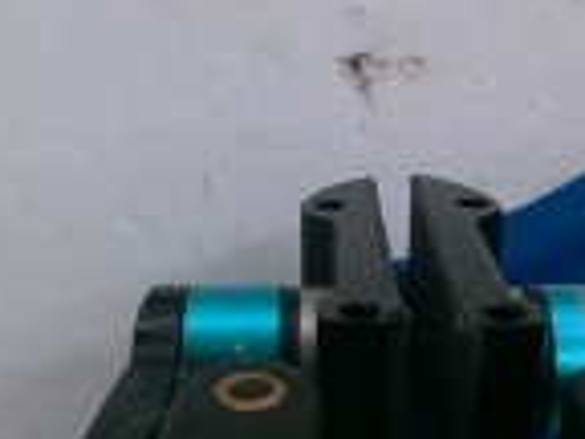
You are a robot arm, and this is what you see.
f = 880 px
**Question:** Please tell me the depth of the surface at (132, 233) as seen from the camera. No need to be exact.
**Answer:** The depth is 0.11 m.

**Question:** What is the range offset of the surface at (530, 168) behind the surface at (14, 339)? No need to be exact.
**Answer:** Depth difference is 0.02 m.

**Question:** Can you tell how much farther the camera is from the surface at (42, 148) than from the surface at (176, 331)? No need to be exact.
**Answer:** 0.04 m behind.

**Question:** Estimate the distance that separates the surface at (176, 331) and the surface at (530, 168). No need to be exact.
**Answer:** Roughly 0.06 m.

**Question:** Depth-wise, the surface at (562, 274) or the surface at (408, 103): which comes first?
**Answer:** The surface at (562, 274), I think.

